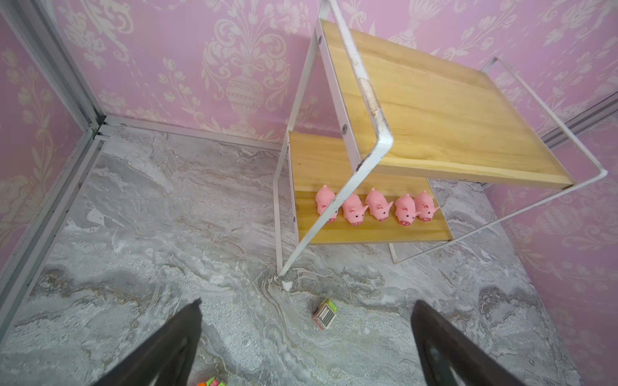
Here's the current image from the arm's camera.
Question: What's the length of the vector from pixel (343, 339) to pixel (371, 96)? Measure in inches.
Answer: 16.2 in

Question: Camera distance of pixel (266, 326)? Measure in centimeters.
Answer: 37.9 cm

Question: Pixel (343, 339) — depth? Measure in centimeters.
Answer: 40.6 cm

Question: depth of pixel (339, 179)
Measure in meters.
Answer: 0.377 m

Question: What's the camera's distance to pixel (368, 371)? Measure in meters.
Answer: 0.393 m

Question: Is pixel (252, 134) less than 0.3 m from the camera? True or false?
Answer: False

